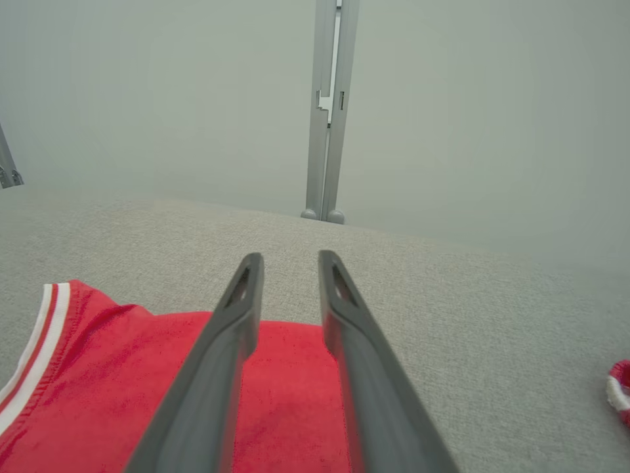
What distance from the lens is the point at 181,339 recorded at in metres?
0.20

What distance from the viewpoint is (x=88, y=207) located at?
43.0 centimetres

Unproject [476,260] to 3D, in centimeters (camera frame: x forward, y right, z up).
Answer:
(39.7, 18.7, -2.8)

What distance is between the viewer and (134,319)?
0.21 meters

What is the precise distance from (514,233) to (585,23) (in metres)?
0.38

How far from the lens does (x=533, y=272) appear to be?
0.39 meters

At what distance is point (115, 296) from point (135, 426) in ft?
0.49

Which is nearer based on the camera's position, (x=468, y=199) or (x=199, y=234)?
(x=199, y=234)

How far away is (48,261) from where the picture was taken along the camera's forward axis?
1.013 ft

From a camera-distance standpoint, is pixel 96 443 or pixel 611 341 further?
pixel 611 341

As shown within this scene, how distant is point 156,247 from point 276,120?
1.499 feet

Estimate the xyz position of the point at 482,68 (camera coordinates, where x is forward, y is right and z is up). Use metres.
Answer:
(0.591, 0.292, 0.294)

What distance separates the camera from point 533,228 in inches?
27.47

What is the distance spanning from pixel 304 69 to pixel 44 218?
0.52m

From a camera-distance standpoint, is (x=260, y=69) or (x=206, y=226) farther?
(x=260, y=69)

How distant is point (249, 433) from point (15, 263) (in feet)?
1.07

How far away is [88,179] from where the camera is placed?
0.90 metres

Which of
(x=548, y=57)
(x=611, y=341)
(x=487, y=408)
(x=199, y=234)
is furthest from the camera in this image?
(x=548, y=57)

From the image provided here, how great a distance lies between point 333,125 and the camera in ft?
2.27

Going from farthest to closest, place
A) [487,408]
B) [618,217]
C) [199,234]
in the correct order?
[618,217] → [199,234] → [487,408]

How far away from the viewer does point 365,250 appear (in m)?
0.38

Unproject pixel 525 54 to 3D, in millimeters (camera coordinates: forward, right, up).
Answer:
(568, 354, 306)

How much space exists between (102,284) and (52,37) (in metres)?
0.82
